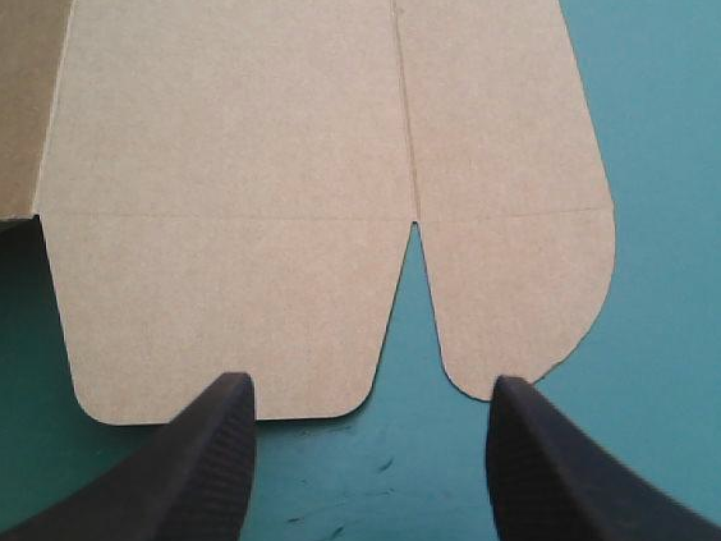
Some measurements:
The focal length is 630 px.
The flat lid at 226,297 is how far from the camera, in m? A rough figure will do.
0.29 metres
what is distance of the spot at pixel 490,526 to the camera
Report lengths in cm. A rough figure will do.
26 centimetres
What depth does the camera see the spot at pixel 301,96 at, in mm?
356 millimetres
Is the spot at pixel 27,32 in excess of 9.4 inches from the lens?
yes
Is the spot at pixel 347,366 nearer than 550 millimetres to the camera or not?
yes
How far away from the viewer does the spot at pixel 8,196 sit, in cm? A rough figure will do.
31 centimetres
